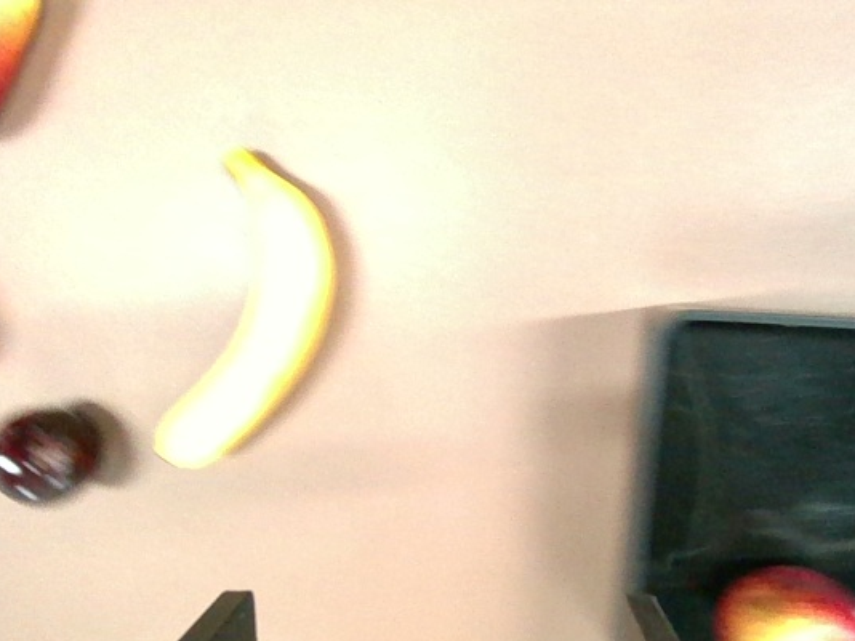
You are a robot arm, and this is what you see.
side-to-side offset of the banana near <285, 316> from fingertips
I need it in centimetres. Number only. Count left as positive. 9.3
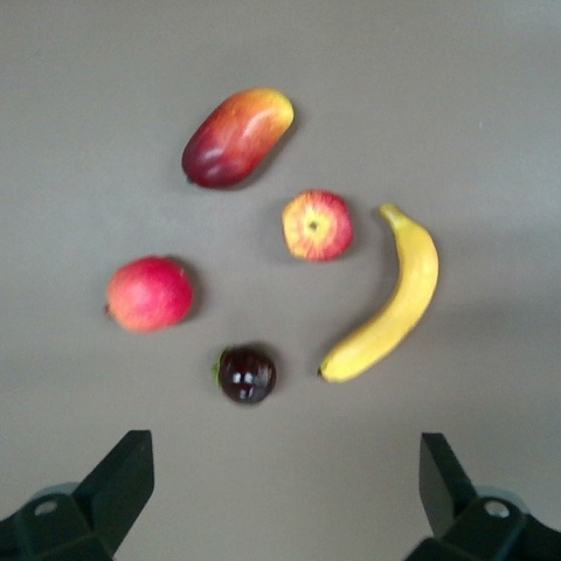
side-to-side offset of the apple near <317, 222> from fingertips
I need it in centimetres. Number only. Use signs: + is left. -1.2
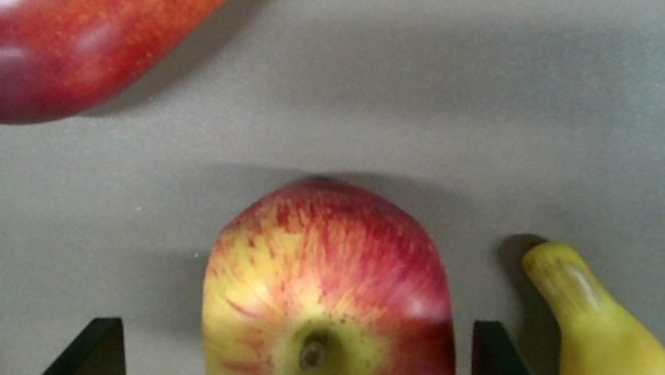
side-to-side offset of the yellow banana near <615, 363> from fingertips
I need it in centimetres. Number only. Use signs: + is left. -9.6
